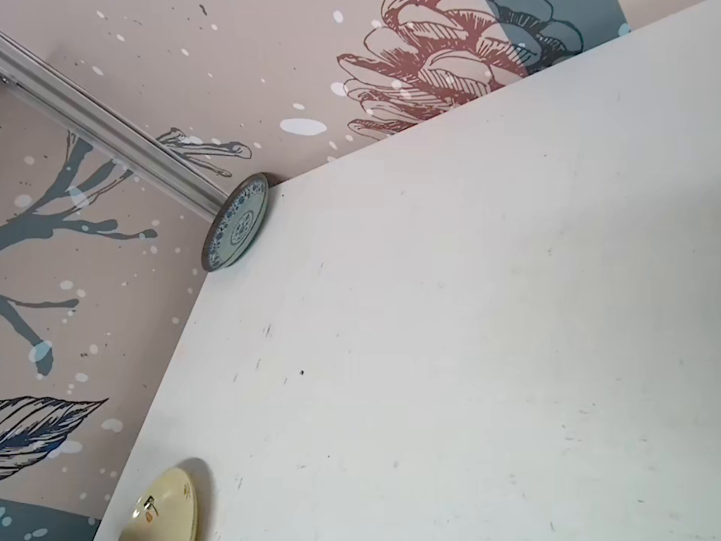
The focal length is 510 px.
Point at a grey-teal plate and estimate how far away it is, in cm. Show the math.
Pixel: (239, 222)
Edge pixels: (210, 271), (266, 175)
Apparent size = √((266 − 210)² + (271 − 175)²) = 111 px
Real size ≈ 14.9 cm
Depth = focal length × real size / apparent size = 510 × 14.9 / 111 = 68.5 cm
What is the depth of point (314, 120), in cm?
60.8
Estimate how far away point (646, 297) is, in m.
0.282
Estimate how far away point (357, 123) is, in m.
0.586
